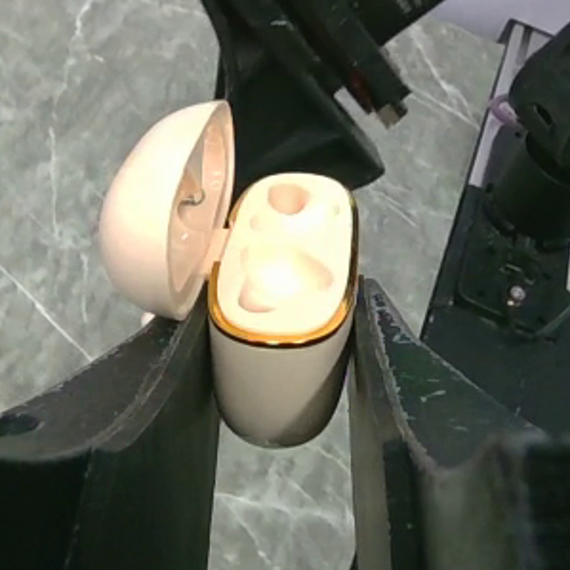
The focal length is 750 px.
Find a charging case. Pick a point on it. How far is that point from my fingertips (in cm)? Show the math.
Where the fingertips would meet: at (291, 292), depth: about 14.9 cm
Charging case: at (275, 260), depth: about 12.1 cm
Forward = object depth - fingertip depth = 12.1 - 14.9 = -2.8 cm
Right of the fingertips: about -0.2 cm
Down from the fingertips: about -0.8 cm
Distance = sqrt(forward^2 + right^2 + down^2) = sqrt((-2.8)^2 + (-0.2)^2 + (-0.8)^2) = 2.9 cm
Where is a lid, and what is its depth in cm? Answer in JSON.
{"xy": [168, 197], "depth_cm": 10.7}
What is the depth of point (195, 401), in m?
0.107
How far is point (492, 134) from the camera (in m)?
0.599
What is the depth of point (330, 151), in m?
0.278
